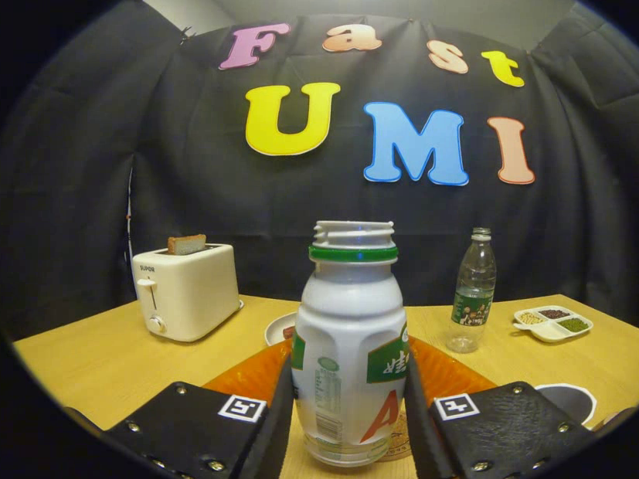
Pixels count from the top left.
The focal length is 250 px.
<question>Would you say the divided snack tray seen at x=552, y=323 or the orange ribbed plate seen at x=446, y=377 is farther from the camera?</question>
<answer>divided snack tray</answer>
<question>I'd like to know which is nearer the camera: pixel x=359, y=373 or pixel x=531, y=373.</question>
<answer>pixel x=359, y=373</answer>
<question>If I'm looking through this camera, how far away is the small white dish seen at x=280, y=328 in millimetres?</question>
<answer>387</answer>
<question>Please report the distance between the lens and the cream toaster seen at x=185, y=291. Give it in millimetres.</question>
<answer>335</answer>
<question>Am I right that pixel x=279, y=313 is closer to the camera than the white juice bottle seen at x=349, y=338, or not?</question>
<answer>no</answer>
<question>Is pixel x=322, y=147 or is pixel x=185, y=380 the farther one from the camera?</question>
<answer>pixel x=322, y=147</answer>
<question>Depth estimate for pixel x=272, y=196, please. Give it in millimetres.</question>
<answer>749</answer>
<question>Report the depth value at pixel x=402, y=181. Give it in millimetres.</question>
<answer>714</answer>
